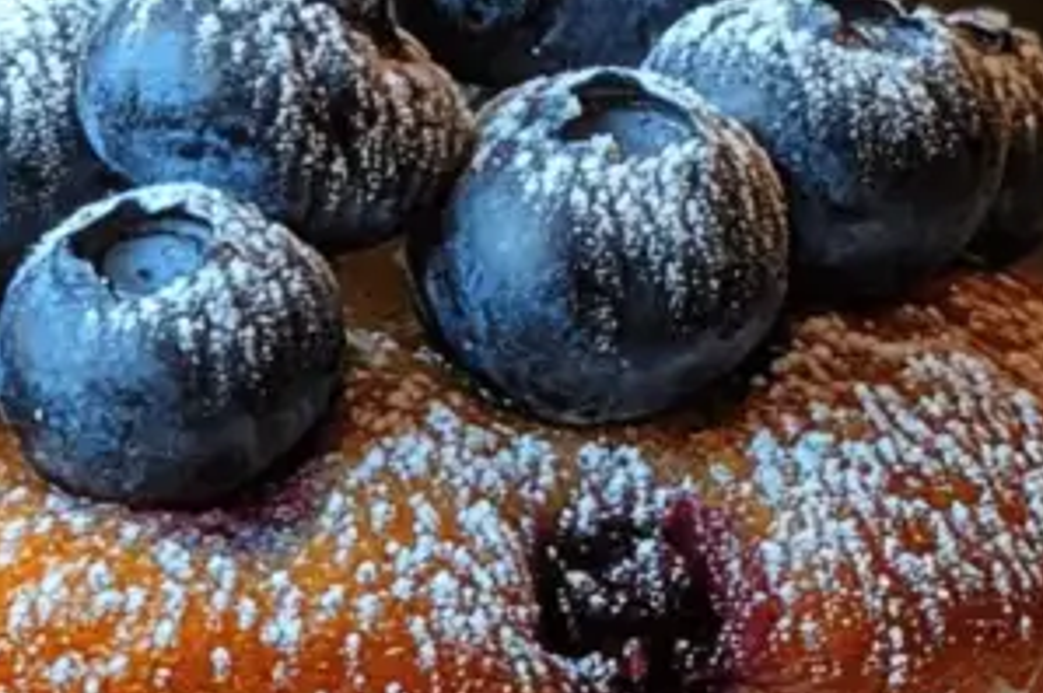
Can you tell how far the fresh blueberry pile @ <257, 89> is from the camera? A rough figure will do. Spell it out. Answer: Twenty-five centimetres
